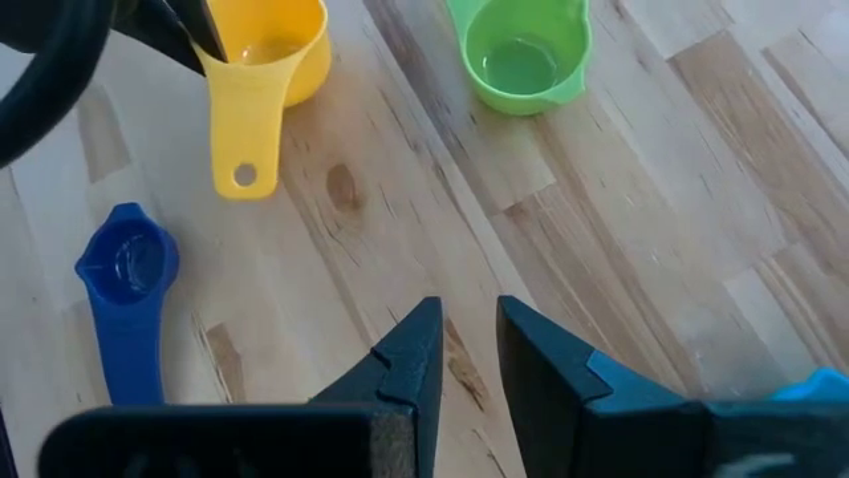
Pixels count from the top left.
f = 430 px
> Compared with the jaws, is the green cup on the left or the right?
Right.
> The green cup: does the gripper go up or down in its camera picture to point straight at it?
Up.
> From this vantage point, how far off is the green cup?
Around 25.1 cm.
